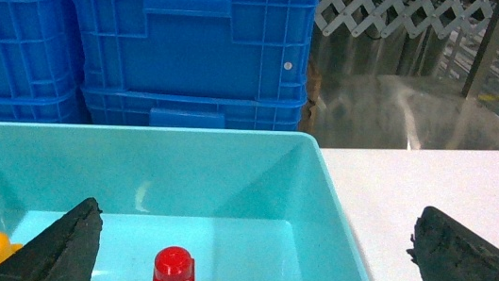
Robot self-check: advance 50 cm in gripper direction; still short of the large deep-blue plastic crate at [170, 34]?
no
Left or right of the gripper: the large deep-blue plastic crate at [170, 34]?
left
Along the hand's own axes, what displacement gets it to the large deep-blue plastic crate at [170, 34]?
8.4 cm left, then 6.7 cm down, then 39.9 cm forward
